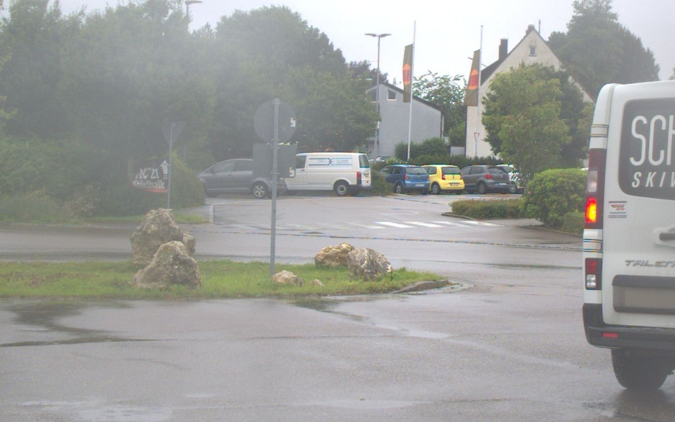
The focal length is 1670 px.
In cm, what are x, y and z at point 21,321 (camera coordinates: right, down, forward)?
(-279, 97, 1471)

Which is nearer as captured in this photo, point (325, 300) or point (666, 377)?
point (666, 377)

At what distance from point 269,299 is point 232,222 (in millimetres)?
27380

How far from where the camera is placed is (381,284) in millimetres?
20289

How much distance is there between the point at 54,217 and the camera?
4420cm

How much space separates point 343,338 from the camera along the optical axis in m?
14.0

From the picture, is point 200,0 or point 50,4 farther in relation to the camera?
point 50,4

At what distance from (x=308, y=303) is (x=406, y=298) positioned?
1181 millimetres

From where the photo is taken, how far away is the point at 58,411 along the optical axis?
9.65 m

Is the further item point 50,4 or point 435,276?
point 50,4

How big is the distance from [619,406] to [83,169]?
40.6 meters

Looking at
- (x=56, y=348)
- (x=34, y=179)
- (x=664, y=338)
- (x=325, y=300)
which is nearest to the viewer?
(x=664, y=338)

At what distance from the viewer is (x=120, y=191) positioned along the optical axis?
4828 centimetres

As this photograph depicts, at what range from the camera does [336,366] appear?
39.9 feet

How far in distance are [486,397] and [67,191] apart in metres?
39.1

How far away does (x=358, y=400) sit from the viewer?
1050 centimetres

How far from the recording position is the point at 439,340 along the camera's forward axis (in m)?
14.0

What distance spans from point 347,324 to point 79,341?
3088mm

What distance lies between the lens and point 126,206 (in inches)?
1884

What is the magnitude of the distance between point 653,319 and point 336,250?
14.9 meters

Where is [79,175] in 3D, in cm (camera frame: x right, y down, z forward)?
(-763, -104, 4929)

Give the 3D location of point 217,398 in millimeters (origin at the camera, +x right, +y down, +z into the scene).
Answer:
(-736, 1147, 10309)

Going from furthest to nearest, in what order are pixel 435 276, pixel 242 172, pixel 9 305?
pixel 242 172 → pixel 435 276 → pixel 9 305
